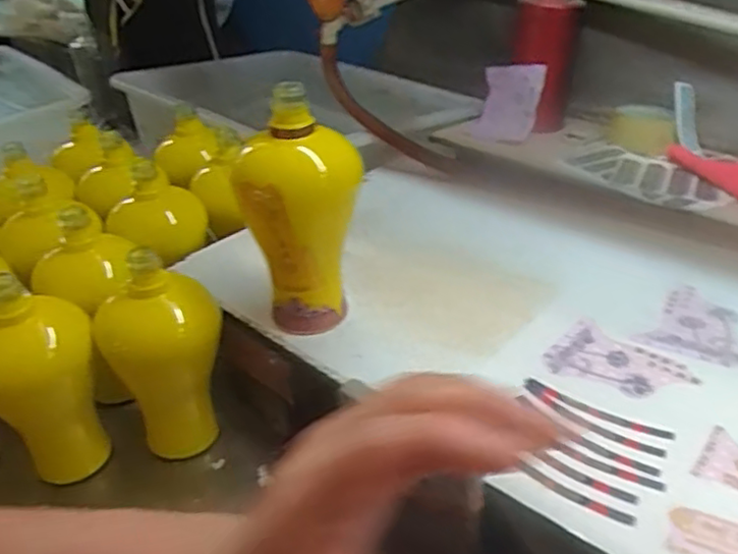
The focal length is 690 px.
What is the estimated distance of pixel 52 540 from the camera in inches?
12.83

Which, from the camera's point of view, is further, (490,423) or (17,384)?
(17,384)

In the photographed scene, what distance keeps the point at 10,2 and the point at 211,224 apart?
75.1 cm

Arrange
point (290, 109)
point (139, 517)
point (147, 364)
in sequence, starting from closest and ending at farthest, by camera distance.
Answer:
point (139, 517), point (290, 109), point (147, 364)

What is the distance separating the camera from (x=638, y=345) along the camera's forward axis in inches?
22.94

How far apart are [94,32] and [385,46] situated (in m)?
0.469

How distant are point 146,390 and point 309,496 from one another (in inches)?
17.33

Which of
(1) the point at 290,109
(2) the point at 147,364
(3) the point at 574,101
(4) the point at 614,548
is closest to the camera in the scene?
(4) the point at 614,548

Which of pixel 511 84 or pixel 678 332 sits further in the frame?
pixel 511 84

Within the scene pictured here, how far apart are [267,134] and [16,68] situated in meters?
0.841

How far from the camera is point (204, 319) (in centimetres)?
60.8

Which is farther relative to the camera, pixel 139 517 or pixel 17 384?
pixel 17 384

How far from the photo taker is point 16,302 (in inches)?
21.41

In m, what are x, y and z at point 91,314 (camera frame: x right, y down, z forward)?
(-0.245, 0.033, 0.602)

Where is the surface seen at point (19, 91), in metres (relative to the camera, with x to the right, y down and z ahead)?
(-0.564, -0.300, 1.103)

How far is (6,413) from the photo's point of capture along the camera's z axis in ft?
1.866

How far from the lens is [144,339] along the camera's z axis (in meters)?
0.577

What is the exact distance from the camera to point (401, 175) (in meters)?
0.898

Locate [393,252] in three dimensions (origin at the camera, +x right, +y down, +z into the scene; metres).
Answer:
(0.025, -0.026, 0.707)

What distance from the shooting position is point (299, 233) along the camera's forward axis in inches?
21.82

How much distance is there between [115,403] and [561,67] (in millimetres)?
712

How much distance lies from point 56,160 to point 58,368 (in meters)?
0.378

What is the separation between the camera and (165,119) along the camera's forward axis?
3.349ft
